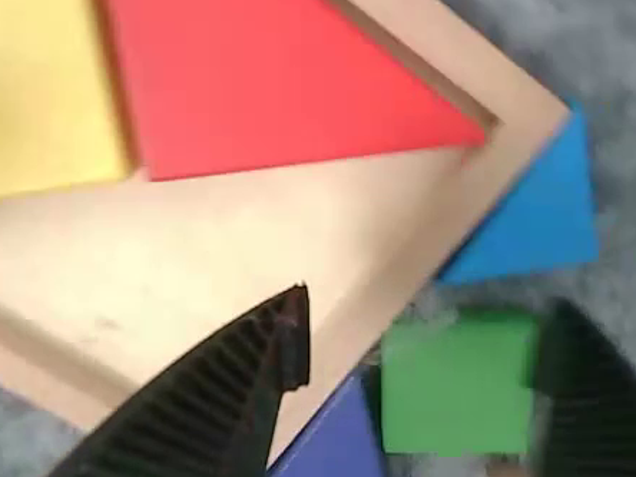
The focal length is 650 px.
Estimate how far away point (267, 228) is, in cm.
14.2
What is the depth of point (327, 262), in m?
0.144
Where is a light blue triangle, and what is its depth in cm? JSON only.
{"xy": [533, 212], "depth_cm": 13.3}
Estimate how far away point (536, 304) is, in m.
0.148
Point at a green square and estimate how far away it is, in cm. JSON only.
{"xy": [454, 384], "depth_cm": 14.9}
